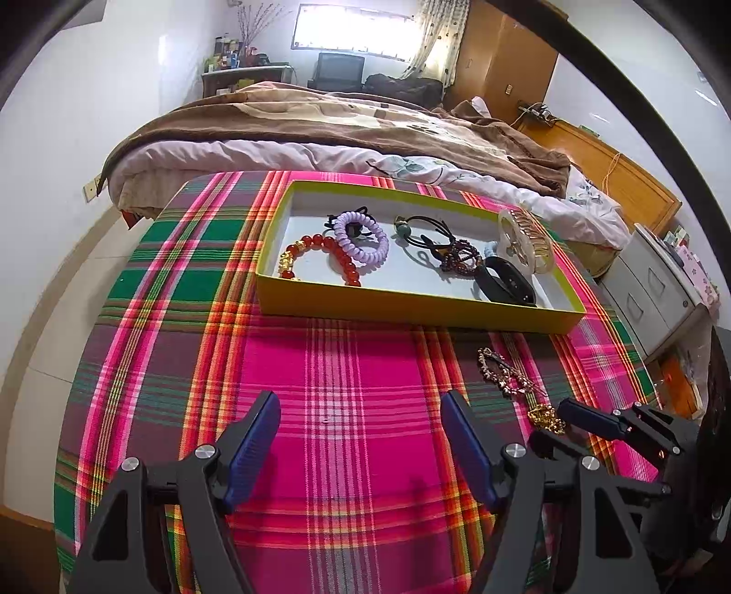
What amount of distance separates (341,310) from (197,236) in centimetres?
16.6

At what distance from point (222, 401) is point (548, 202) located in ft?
3.241

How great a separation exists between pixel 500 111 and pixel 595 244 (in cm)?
152.9

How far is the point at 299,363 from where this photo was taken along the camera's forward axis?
0.166 meters

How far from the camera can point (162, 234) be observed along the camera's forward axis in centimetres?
22.1

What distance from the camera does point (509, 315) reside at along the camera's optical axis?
7.63 inches

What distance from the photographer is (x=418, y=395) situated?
0.166m

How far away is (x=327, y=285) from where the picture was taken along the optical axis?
16.4 centimetres

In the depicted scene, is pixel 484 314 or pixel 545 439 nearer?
pixel 545 439

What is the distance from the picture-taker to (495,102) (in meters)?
1.476

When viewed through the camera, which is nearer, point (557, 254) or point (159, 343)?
point (159, 343)

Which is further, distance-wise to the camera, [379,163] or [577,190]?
[577,190]

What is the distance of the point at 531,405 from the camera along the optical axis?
0.172 meters

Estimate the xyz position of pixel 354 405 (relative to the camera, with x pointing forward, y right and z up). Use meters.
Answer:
(0.155, -0.004, -0.049)

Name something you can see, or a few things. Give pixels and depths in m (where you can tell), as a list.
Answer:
- bed (320, 133): 0.604 m
- chain (546, 418)
- red bead bracelet (322, 243)
- grey drawer cabinet (658, 293)

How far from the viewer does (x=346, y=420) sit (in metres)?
0.148

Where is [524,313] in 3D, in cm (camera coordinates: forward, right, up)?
(19.2, 12.6, 0.5)

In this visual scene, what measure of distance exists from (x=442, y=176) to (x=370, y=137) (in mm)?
259
